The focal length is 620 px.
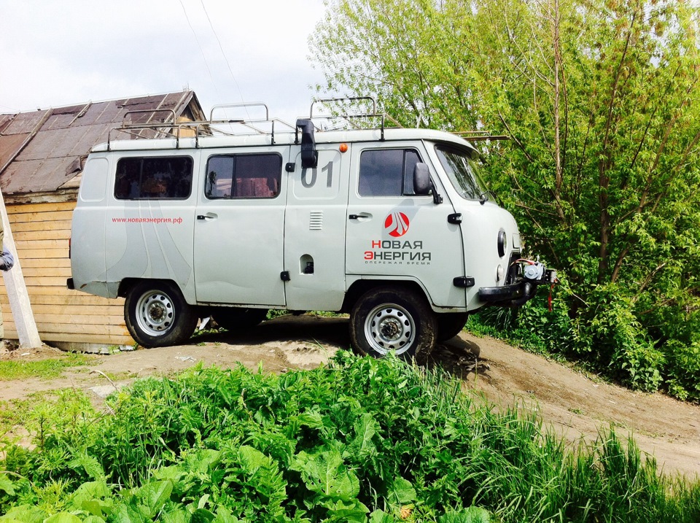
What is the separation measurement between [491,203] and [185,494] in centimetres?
504

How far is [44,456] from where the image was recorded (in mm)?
3688

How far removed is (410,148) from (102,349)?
27.2ft

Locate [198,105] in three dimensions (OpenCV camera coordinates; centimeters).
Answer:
(-346, -357, 1427)

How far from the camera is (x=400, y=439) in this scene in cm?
437

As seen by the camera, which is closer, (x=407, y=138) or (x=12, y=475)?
(x=12, y=475)

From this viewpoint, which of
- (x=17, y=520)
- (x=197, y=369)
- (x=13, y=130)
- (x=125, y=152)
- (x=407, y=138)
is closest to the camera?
(x=17, y=520)

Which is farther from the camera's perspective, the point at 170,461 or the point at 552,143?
the point at 552,143

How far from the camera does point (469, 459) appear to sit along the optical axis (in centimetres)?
435

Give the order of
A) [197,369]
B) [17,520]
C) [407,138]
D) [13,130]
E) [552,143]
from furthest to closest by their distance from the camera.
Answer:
1. [13,130]
2. [552,143]
3. [407,138]
4. [197,369]
5. [17,520]

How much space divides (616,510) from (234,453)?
2595mm

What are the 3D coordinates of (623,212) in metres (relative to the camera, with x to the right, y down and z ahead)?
(4.18, -0.75, 9.54)

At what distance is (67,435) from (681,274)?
8887 millimetres

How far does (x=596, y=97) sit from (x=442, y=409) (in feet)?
21.6

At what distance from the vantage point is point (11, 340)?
1374cm

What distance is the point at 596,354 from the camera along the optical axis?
947 cm

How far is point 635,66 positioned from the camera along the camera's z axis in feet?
29.3

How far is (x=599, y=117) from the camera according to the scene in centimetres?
935

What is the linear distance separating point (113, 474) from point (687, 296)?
8.33 metres

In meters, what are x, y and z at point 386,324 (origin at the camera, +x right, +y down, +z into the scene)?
(0.41, 0.70, 6.91)

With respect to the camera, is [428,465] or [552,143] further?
[552,143]

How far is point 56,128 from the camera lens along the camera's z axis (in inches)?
577

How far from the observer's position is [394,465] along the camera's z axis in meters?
4.10
